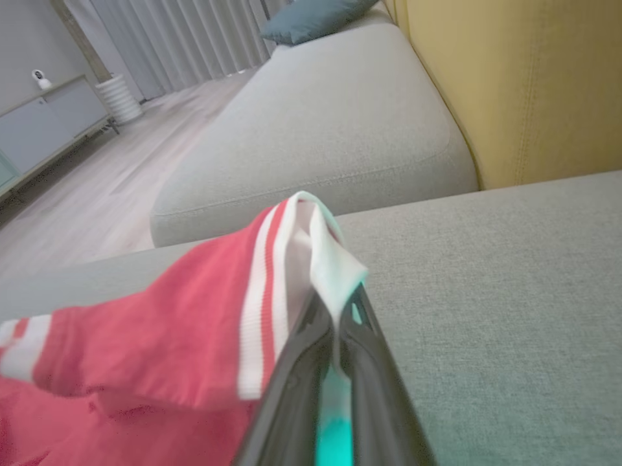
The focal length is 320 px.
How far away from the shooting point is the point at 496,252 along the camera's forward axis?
222mm

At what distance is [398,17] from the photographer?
1.34 m

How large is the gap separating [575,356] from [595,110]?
29.3 centimetres

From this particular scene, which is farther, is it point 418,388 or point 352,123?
point 352,123

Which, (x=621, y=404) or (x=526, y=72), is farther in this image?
(x=526, y=72)

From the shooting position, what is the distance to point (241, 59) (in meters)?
3.45

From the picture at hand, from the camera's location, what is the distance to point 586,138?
1.076 ft

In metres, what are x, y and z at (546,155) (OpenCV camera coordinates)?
(0.273, -0.091, 0.355)

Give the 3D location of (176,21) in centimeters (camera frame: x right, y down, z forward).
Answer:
(-131.7, -207.6, 333.3)

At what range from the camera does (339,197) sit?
473 mm

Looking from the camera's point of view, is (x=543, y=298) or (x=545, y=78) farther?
(x=545, y=78)

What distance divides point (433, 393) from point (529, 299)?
86 millimetres

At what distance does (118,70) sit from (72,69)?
59.1 cm

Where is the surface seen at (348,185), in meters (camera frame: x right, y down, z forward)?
(0.055, -0.069, 0.468)

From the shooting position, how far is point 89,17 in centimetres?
322.8

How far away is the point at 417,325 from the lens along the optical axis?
19.1 centimetres

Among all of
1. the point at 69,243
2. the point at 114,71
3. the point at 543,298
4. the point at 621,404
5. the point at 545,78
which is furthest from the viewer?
the point at 114,71

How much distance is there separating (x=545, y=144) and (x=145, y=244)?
122.9 centimetres

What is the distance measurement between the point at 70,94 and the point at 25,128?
20.10 inches

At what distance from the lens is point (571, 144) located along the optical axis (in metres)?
0.34

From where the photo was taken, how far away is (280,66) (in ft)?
3.60

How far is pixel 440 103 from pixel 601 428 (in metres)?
0.55

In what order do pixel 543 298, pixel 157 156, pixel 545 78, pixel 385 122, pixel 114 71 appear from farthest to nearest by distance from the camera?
pixel 114 71
pixel 157 156
pixel 385 122
pixel 545 78
pixel 543 298
